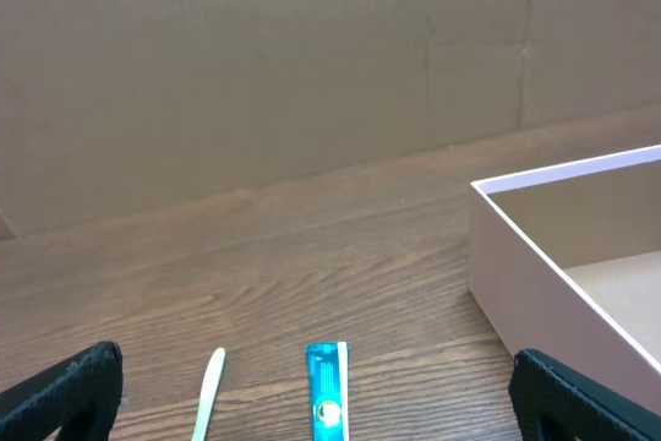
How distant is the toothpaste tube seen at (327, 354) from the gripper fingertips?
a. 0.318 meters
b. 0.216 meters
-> b
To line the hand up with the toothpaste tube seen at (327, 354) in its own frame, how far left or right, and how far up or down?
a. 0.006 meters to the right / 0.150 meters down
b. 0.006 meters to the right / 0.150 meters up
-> a
